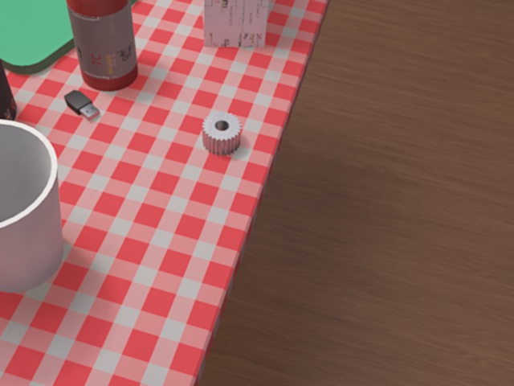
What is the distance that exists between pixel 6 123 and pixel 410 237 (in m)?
0.955

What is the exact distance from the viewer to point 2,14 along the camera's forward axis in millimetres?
590

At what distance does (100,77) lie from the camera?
533mm

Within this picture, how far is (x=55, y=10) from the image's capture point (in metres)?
0.599

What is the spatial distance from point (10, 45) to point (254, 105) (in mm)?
230

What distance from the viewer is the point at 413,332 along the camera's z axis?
109.8cm

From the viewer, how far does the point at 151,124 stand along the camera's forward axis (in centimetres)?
52.7

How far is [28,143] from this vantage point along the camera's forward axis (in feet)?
1.307

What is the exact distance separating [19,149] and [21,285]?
9.1cm

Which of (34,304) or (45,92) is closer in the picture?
(34,304)

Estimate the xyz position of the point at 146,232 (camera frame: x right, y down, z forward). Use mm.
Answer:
(-82, 30, 462)

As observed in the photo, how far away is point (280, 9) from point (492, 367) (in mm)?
758

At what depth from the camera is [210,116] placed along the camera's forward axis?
510 millimetres

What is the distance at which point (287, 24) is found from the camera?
0.619 metres

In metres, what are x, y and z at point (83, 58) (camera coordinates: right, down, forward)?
(-0.146, -0.113, 0.522)

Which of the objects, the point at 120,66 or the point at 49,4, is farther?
the point at 49,4
